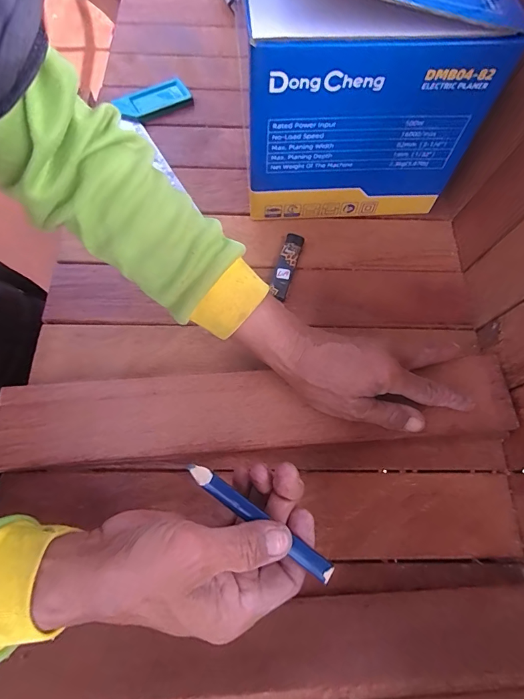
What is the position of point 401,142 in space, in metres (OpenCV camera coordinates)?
(0.126, -0.185, 0.344)

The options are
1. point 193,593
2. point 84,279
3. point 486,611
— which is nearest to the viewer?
point 193,593

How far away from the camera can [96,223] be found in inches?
10.03

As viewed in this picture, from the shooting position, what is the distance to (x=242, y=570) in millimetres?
207

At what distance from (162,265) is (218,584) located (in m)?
0.20

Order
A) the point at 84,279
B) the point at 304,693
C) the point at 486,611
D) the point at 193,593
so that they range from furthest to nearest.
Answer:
the point at 84,279
the point at 486,611
the point at 304,693
the point at 193,593

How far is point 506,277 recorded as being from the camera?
35.0 centimetres

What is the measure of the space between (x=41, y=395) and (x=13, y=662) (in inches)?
6.95

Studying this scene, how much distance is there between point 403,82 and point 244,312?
0.708 ft

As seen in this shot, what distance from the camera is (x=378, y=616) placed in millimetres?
266

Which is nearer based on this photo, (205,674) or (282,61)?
(205,674)

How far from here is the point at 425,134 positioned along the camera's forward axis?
0.34 m

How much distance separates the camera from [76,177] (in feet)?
0.79

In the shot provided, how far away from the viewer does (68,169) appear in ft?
0.77

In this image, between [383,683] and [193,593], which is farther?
[383,683]

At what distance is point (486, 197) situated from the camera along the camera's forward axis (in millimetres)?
384

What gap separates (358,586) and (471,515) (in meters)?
0.11

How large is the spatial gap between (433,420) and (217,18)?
0.62 meters

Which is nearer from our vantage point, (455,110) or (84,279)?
(455,110)

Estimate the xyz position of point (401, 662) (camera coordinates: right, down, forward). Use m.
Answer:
(0.086, 0.191, 0.235)

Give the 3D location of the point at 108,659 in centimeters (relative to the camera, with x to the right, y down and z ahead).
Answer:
(-9.6, 19.4, 24.5)

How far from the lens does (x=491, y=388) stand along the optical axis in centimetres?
33.1

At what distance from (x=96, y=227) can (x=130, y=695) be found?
11.05 inches
